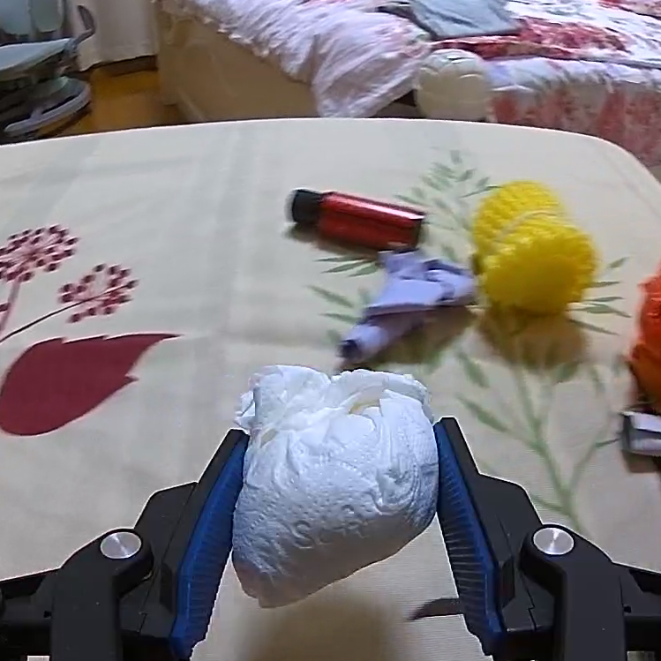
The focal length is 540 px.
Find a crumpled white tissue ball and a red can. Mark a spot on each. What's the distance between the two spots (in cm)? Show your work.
Crumpled white tissue ball: at (338, 491), depth ~ 9.4 cm
Red can: at (357, 220), depth ~ 26.9 cm
Difference in the image plane ~ 7.8 cm
Depth difference = 26.9 - 9.4 = 17.5 cm
Total distance = sqrt(difference in the image plane**2 + depth difference**2) = sqrt(7.8**2 + 17.5**2) = 19.2 cm
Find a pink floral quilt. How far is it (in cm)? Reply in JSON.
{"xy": [568, 36], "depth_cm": 78.3}
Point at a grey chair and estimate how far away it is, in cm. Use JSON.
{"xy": [33, 41], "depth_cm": 193.8}
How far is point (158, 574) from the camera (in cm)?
7.1
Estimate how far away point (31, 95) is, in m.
2.03
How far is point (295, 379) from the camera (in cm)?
12.0
